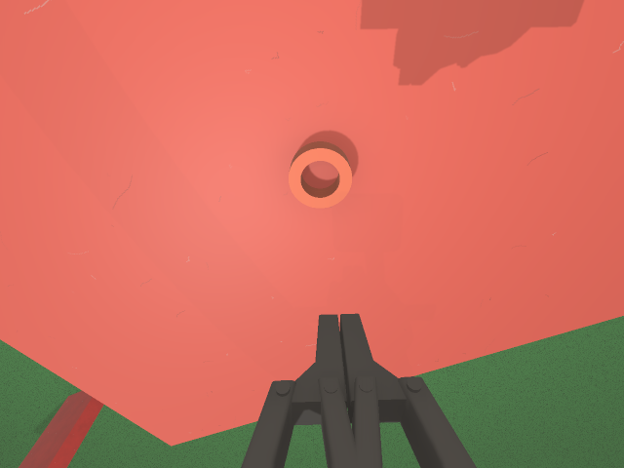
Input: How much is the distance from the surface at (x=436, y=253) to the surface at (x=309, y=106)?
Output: about 18.7 cm
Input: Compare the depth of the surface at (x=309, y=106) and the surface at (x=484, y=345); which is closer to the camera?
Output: the surface at (x=309, y=106)
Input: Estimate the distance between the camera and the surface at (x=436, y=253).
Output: about 31.0 cm
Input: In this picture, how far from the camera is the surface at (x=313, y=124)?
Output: about 24.6 cm
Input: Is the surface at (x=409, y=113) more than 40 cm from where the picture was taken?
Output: no
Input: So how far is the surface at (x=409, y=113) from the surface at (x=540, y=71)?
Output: about 9.4 cm
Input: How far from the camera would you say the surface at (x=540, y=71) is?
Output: about 22.4 cm
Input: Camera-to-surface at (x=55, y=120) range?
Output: about 24.7 cm
